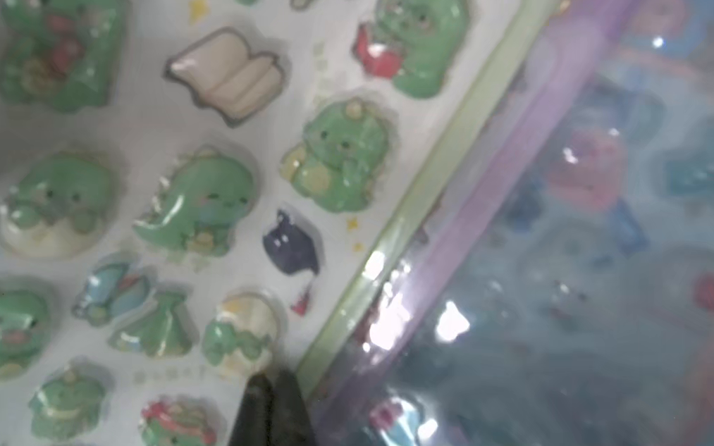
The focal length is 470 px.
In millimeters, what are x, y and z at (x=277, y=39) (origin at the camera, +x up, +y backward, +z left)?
(28, -73, 13)

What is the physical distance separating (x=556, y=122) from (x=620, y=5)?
20 millimetres

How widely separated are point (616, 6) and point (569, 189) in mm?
30

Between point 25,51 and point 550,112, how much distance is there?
0.087m

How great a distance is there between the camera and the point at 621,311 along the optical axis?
0.098m

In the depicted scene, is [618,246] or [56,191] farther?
[618,246]

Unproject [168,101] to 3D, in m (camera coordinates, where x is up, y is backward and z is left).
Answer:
(0.018, -0.072, 0.031)

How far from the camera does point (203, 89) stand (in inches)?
2.86

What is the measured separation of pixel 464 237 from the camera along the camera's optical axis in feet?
0.338

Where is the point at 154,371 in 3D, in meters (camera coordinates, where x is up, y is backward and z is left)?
(-0.029, -0.100, 0.043)

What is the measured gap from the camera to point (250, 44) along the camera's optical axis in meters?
0.071

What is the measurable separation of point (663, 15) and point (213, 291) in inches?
3.57

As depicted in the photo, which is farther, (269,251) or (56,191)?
(269,251)

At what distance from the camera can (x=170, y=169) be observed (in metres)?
0.079

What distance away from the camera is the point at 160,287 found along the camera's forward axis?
9.1 cm

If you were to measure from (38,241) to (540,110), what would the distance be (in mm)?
91

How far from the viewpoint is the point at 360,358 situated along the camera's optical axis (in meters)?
0.114

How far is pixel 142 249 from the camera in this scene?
0.278 ft

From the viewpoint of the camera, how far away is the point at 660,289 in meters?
0.095

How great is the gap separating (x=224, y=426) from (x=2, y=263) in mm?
60
